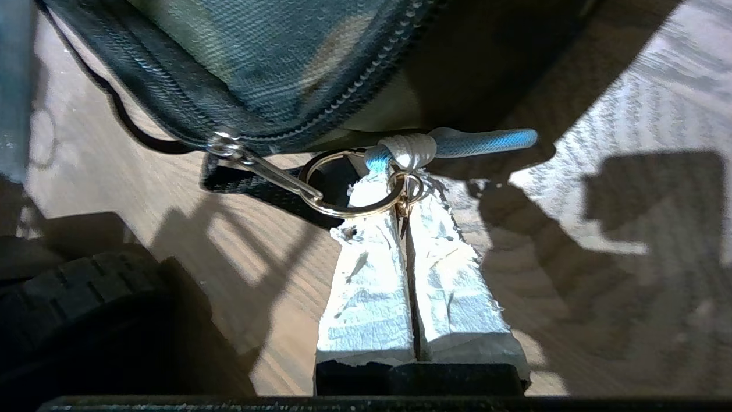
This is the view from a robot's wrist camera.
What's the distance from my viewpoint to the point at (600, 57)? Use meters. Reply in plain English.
The estimated depth of the point at (600, 57) from the camera is 0.189 meters.
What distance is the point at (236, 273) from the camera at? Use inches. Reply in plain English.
From where the picture was taken, the point at (236, 273) is about 13.6 inches away.
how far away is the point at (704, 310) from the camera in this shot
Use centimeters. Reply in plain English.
From where the picture was taken, the point at (704, 310) is about 18.5 centimeters away.
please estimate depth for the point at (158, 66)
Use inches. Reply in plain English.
Along the camera's viewing axis, the point at (158, 66) is 4.0 inches out.
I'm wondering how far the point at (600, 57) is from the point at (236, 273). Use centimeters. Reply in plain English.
Measured point to point, the point at (236, 273) and the point at (600, 57) are 31.6 centimeters apart.
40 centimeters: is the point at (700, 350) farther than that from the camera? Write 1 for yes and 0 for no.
0
